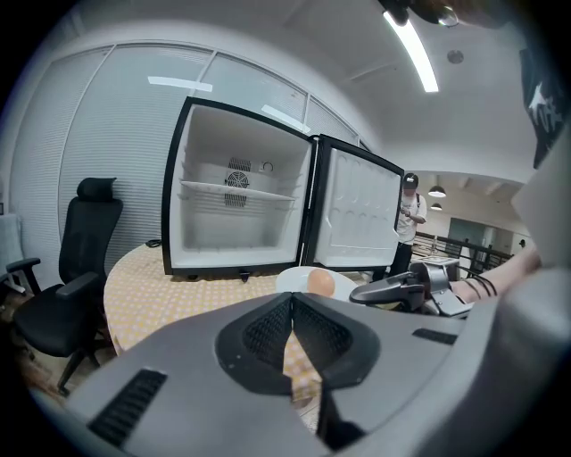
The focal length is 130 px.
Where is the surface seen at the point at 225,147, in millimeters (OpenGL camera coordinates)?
(-236, 309, -441)

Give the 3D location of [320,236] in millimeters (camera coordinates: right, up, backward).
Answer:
(106, -24, -421)

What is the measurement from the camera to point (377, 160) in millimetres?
424

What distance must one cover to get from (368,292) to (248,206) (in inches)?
20.36

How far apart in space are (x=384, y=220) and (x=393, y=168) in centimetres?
22.4

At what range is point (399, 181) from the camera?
0.451 meters

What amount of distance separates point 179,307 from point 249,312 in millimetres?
275

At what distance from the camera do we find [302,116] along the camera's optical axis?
1.209 m

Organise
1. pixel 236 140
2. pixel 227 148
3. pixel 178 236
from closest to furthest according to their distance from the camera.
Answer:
pixel 178 236 < pixel 236 140 < pixel 227 148

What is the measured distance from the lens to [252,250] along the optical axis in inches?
19.04

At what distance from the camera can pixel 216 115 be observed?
0.884ft

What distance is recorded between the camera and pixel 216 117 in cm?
27.5

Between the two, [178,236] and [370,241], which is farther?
[370,241]

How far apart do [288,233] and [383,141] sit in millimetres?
3333

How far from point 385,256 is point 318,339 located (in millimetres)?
533

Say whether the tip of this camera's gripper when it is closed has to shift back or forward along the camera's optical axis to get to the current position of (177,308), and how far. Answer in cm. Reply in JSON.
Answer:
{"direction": "forward", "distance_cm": 10.0}

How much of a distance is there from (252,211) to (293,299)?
20.24 inches

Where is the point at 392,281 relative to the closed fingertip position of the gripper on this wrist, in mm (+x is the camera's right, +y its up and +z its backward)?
(151, -27, -57)

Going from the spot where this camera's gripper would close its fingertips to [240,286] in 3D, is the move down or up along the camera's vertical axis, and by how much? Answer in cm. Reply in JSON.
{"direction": "down", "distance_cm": 10.7}

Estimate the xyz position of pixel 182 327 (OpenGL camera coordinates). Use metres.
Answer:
(-0.054, -0.051, -0.050)

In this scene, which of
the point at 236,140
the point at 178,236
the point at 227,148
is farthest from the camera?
the point at 227,148

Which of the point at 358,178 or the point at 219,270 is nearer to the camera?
the point at 219,270

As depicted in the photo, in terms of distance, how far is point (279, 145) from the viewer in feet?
1.422

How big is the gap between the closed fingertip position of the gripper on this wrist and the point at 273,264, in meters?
0.331

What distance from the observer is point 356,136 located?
1.773 meters

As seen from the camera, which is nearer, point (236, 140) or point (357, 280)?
point (236, 140)

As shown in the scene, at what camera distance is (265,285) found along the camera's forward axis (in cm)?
37.4
